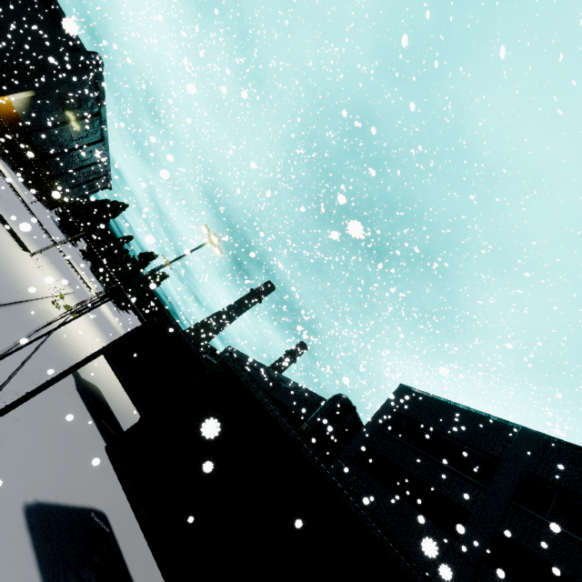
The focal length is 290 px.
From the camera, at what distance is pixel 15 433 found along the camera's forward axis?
589cm

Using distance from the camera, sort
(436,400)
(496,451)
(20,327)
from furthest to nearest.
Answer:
(436,400), (496,451), (20,327)

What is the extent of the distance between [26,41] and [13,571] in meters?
53.5

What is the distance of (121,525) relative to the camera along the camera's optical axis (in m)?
7.24

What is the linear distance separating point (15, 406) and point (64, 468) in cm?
596

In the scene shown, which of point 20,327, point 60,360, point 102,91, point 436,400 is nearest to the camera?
point 20,327

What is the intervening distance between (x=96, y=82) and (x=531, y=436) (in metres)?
57.4

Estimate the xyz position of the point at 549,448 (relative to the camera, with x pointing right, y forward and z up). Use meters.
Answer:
(13.02, 14.64, -7.94)

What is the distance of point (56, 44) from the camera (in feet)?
119

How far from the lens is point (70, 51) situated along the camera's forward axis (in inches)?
1455

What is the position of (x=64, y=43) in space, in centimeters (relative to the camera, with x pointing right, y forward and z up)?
(-2856, 3662, 3119)

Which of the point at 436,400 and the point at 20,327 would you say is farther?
the point at 436,400

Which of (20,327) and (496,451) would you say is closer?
(20,327)

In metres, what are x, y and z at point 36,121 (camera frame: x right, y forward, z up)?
(-35.97, 41.19, 24.00)

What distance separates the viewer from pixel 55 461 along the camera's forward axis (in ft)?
21.3

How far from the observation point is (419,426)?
19125 mm

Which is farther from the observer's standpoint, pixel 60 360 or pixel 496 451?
pixel 496 451

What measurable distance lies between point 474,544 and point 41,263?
27.0 m

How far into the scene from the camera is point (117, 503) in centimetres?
779

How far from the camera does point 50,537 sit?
494 cm

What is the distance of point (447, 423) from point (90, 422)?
19.3 meters

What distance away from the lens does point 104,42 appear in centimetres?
1170

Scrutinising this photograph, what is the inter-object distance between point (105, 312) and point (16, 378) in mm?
33443
